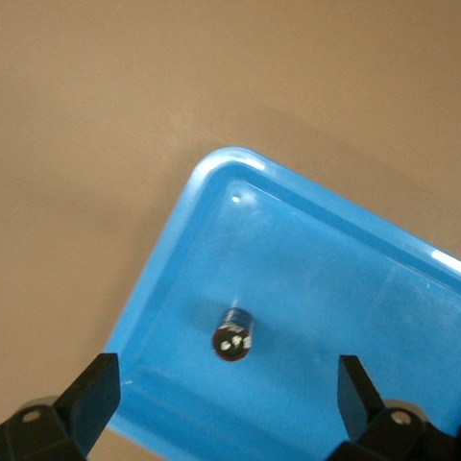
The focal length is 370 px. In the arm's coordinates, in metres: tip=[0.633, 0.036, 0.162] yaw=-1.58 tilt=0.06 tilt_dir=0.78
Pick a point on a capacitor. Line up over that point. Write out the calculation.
Capacitor: at (234, 332)
Going straight down, the gripper lands at: (247, 295)
Gap right in the picture ≈ -0.008 m
Gap up in the picture ≈ -0.018 m
Picture right, in the arm's axes = (cos(yaw), sin(yaw)) = (cos(-1.58), sin(-1.58)) = (-0.009, -1.000)
Picture up, in the arm's axes = (-sin(yaw), cos(yaw)) = (1.000, -0.009)
Move = gap right × picture right + gap up × picture up = -0.008 × (-0.009, -1.000) + (-0.018) × (1.000, -0.009) = (-0.018, 0.008) m
New position = tip + move = (0.633, 0.036) + (-0.018, 0.008) = (0.615, 0.044) m
Distance to move = √((-0.018)² + 0.008²) = 0.01970 m
Lined up before the move (within 0.02 m)? 0.01970 < 0.02, so yes
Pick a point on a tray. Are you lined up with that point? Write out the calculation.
Tray: at (393, 289)
Going straight down, the gripper lands at: (247, 295)
Gap right in the picture ≈ 0.127 m
Gap up in the picture ≈ 0.004 m
Picture right, in the arm's axes = (cos(yaw), sin(yaw)) = (cos(-1.58), sin(-1.58)) = (-0.009, -1.000)
Picture up, in the arm's axes = (-sin(yaw), cos(yaw)) = (1.000, -0.009)
Move = gap right × picture right + gap up × picture up = 0.127 × (-0.009, -1.000) + 0.004 × (1.000, -0.009) = (0.003, -0.127) m
New position = tip + move = (0.633, 0.036) + (0.003, -0.127) = (0.636, -0.091) m
Distance to move = √(0.003² + (-0.127)²) = 0.127 m
Lined up (within 0.02 m)? 0.127 ≥ 0.02, so no
